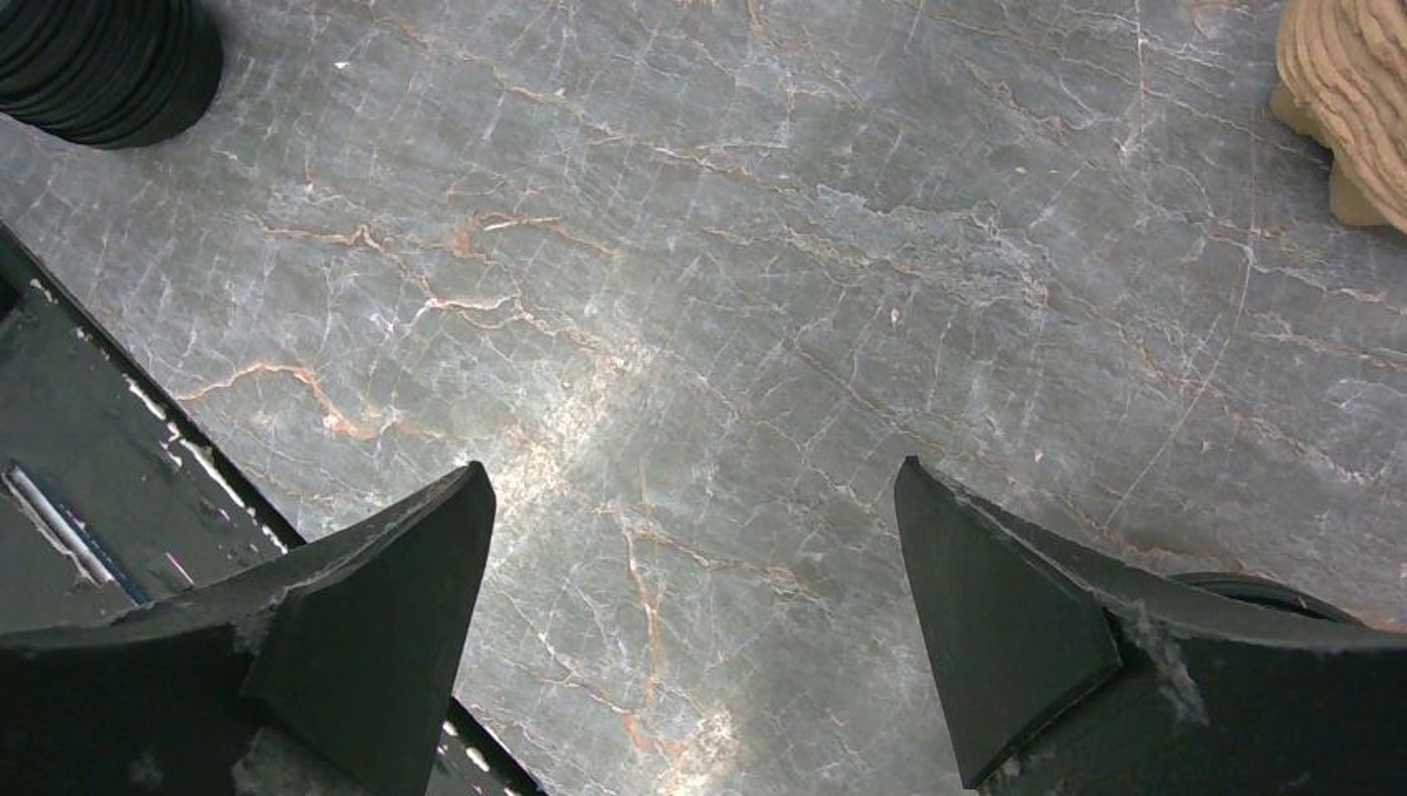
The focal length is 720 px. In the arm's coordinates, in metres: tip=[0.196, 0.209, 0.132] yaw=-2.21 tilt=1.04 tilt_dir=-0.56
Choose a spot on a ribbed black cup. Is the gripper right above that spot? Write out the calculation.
Ribbed black cup: pixel (110, 62)
Going straight down, the gripper lands at: (739, 491)
Error right in the image ≈ -0.243 m
Error up in the image ≈ 0.167 m
Image right, in the arm's axes = (cos(yaw), sin(yaw)) = (cos(-2.21), sin(-2.21)) = (-0.597, -0.803)
Image up, in the arm's axes = (-sin(yaw), cos(yaw)) = (0.803, -0.597)
Move = error right · image right + error up · image up = -0.243 · (-0.597, -0.803) + 0.167 · (0.803, -0.597) = (0.279, 0.095) m
New position = tip + move = (0.196, 0.209) + (0.279, 0.095) = (0.475, 0.304) m
Length of the move = √(0.279² + 0.095²) = 0.295 m
Lined up (within 0.02 m)? 0.295 ≥ 0.02, so no
